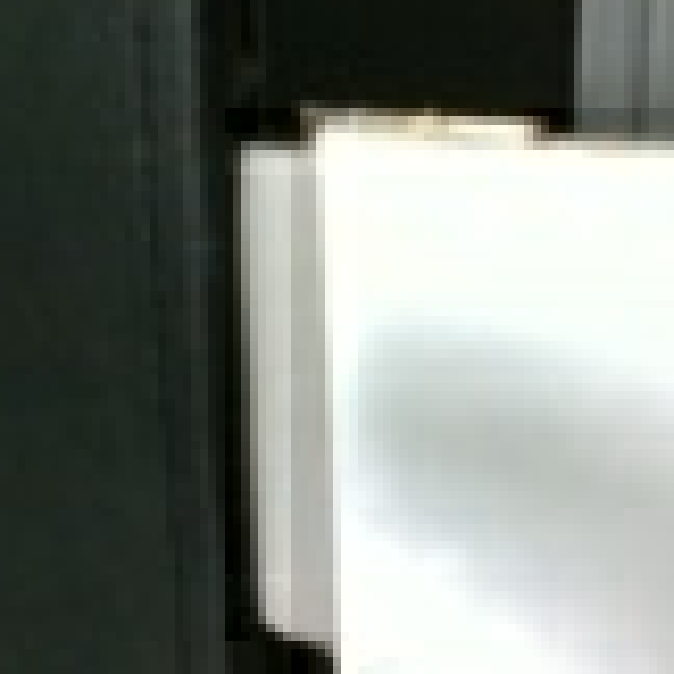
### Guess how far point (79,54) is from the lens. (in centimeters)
10.1 cm

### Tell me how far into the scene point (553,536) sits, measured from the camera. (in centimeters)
8.2 cm

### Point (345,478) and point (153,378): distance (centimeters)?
2.1 cm

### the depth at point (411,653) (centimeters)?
9.3 cm

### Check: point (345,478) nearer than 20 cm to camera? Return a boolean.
true

